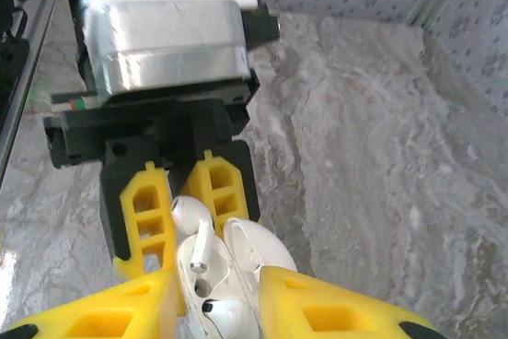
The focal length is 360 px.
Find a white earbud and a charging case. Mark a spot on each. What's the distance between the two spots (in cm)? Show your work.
White earbud: at (191, 217), depth ≈ 14.1 cm
Charging case: at (251, 248), depth ≈ 13.2 cm
Offset in the image plane ≈ 2.4 cm
Depth offset = 14.1 − 13.2 = 0.9 cm
Total distance = √(offset in the image plane² + depth offset²) = √(2.4² + 0.9²) = 2.6 cm
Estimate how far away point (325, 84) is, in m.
0.552
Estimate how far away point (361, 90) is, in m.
0.559
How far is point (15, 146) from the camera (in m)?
0.382
